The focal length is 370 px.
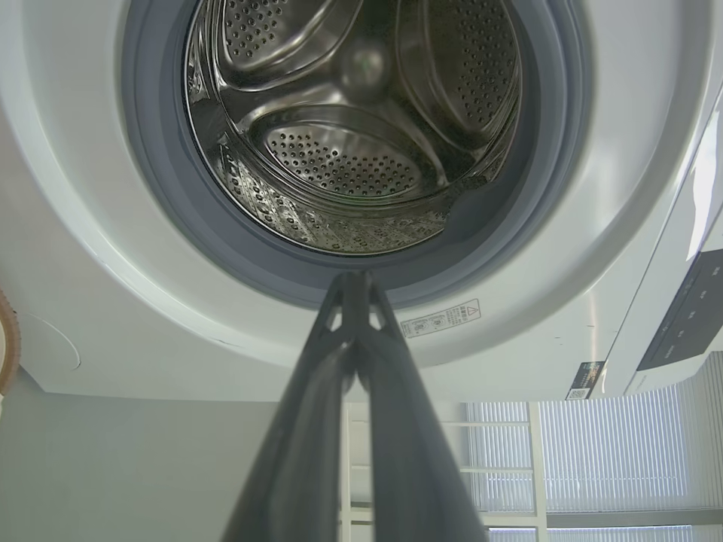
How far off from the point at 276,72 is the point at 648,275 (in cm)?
61.8

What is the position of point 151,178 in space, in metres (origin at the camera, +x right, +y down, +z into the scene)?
(-0.176, -0.078, 0.304)

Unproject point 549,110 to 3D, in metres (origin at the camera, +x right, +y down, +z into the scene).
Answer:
(0.131, -0.112, 0.251)

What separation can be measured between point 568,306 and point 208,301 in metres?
0.349

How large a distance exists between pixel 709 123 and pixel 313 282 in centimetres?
33.5

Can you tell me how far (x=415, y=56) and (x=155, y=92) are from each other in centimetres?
45.4

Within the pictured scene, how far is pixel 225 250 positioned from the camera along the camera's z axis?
344 millimetres

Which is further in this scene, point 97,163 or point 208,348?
point 208,348

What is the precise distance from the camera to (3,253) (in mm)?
340

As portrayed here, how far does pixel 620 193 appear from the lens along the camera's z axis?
28.1cm

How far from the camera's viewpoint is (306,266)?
0.395m

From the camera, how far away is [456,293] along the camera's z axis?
1.172ft

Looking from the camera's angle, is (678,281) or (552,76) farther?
(678,281)

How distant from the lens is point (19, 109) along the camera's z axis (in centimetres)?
26.3

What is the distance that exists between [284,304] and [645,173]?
332 mm

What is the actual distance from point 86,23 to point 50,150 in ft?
0.358

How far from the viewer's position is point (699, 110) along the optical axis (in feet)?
0.766

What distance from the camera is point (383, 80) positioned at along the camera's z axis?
62.8 cm

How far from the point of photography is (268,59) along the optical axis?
61.5cm

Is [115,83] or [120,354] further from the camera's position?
[120,354]

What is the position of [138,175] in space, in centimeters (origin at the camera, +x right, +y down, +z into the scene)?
(-18.7, -8.1, 30.5)

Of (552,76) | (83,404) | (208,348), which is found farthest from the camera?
(83,404)

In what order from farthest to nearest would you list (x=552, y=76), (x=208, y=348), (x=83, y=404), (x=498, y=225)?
(x=83, y=404)
(x=208, y=348)
(x=498, y=225)
(x=552, y=76)
